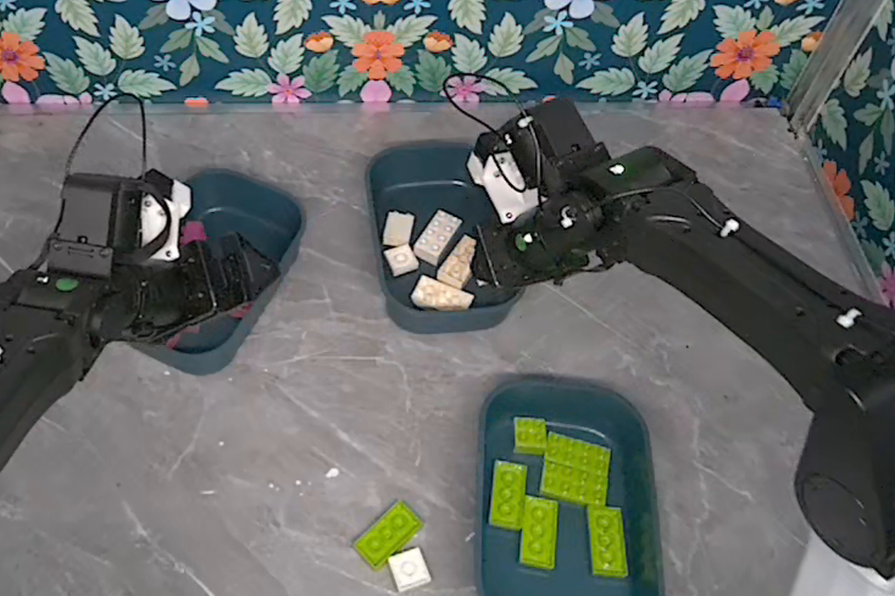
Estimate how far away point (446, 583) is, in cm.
83.5
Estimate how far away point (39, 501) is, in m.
0.892
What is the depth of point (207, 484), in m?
0.901
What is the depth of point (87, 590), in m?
0.836
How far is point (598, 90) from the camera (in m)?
1.239
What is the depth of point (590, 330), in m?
1.016
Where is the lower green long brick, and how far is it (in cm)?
(399, 523), 87.0 cm
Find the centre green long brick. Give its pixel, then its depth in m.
(510, 493), 0.884 m
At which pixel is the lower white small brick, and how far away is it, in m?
(409, 569), 0.837 m
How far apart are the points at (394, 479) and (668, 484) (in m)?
0.275
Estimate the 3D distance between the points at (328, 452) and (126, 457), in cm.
20.9
